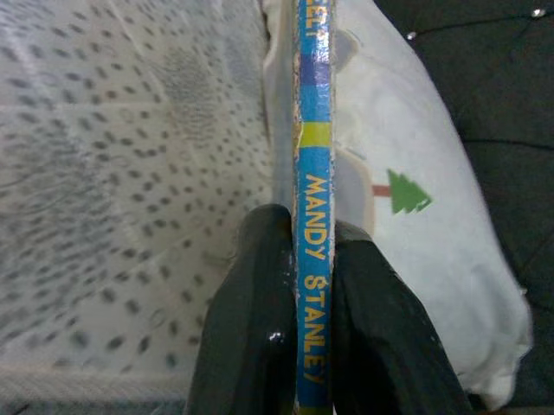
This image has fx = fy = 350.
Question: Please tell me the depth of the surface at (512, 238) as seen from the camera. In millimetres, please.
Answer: roughly 499 mm

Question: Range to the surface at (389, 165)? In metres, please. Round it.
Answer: roughly 0.30 m

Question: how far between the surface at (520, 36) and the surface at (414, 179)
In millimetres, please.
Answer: roughly 481 mm

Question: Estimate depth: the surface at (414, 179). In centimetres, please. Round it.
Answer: roughly 30 cm

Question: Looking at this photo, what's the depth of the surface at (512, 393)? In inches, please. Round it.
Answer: roughly 16 in

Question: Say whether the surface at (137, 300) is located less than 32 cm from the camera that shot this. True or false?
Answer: true

